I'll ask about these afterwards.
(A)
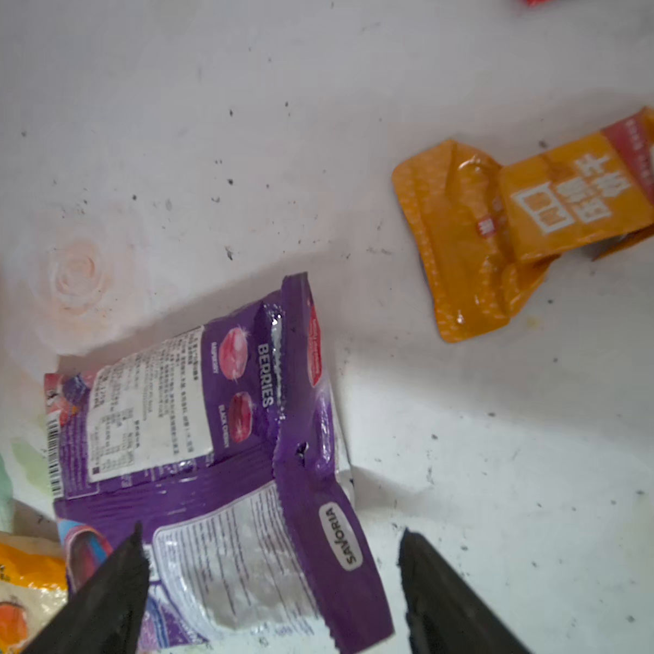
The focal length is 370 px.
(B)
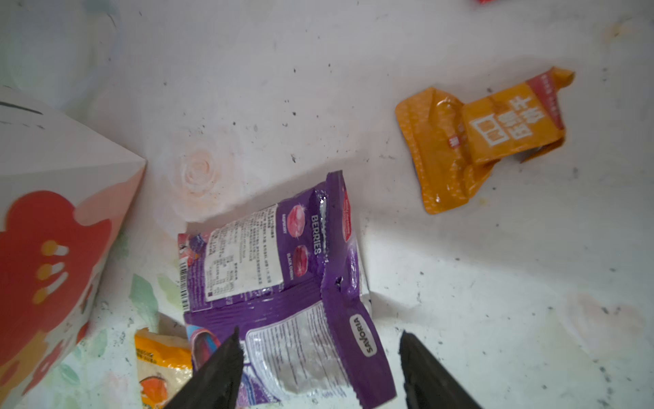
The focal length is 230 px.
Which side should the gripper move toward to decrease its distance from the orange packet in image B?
right

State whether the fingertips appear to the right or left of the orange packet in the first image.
left

